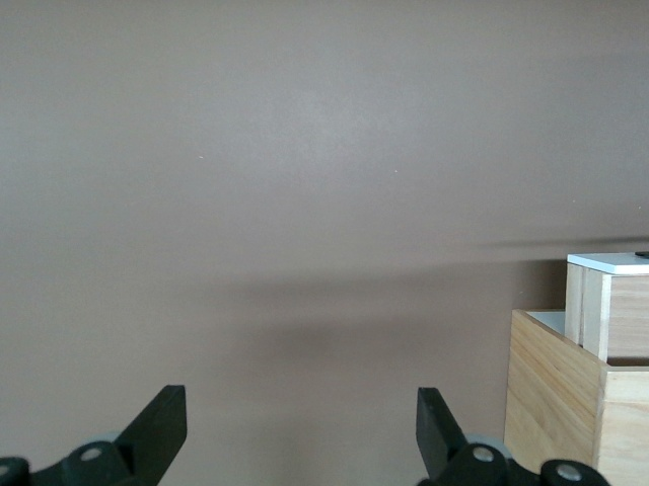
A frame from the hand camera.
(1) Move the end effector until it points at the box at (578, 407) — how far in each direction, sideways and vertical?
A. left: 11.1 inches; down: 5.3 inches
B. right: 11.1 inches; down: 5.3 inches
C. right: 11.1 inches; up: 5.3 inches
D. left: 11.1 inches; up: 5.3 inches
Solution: B. right: 11.1 inches; down: 5.3 inches
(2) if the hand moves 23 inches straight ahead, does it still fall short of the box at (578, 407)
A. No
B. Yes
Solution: A. No
